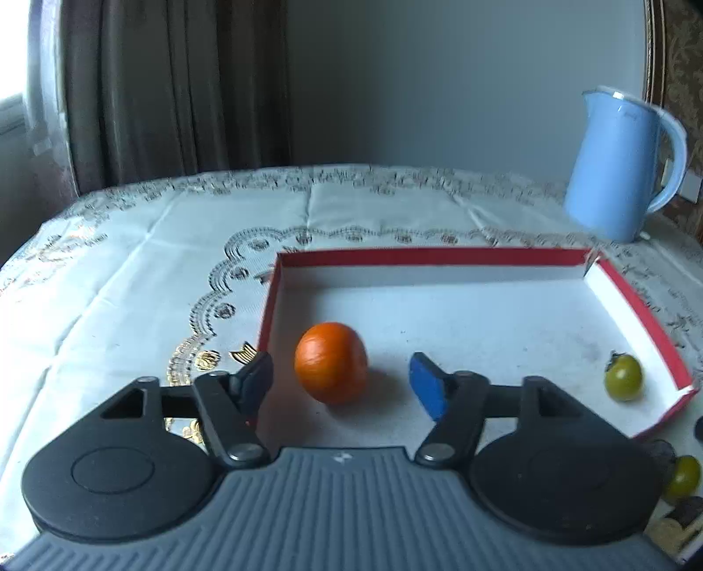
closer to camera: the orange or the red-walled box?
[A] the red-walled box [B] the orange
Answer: [B]
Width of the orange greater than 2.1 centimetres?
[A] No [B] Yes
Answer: [B]
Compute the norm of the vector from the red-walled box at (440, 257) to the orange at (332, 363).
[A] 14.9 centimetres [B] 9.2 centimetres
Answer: [A]
